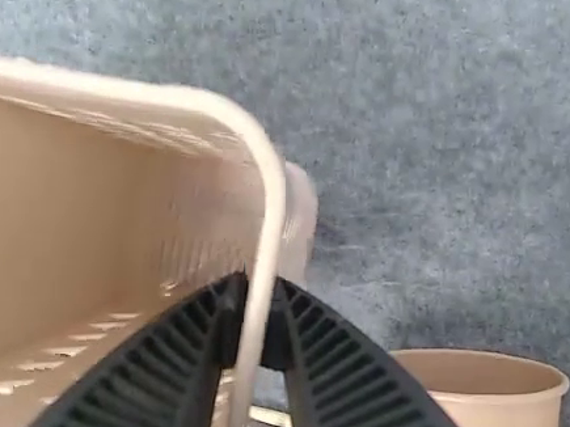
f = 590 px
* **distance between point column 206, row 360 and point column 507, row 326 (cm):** 19
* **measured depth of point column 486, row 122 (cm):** 27
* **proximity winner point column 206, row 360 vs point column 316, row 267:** point column 206, row 360
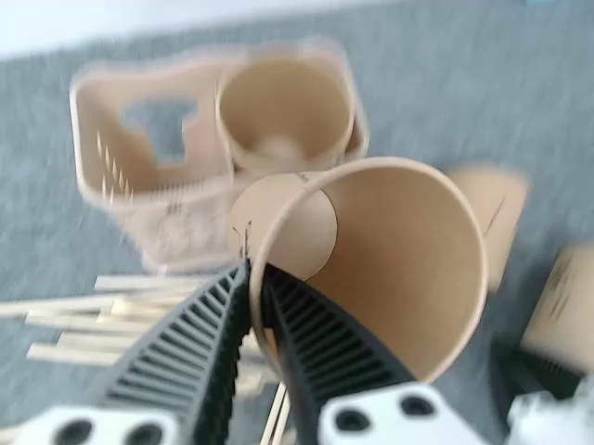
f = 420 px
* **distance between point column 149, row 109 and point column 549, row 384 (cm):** 36
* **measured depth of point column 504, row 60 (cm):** 40
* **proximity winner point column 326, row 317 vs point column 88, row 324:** point column 326, row 317
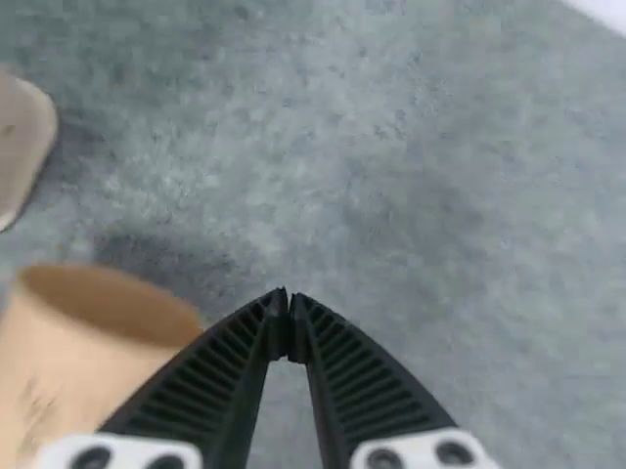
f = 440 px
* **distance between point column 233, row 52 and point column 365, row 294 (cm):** 14
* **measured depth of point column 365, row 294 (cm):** 23
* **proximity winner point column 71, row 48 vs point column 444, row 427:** point column 444, row 427
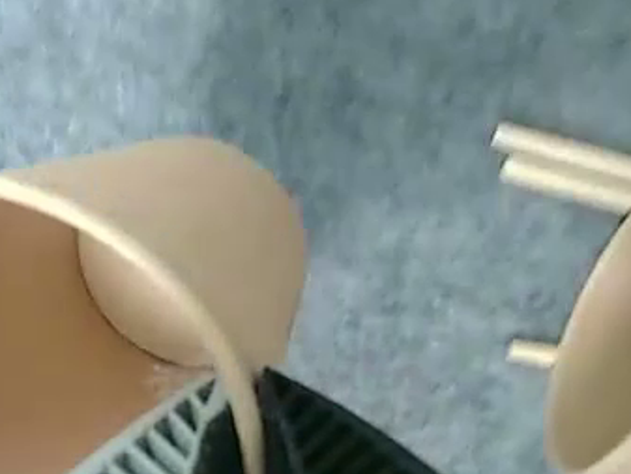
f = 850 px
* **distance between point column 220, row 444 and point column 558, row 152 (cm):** 13
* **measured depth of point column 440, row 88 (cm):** 21
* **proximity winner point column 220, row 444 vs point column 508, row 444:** point column 220, row 444
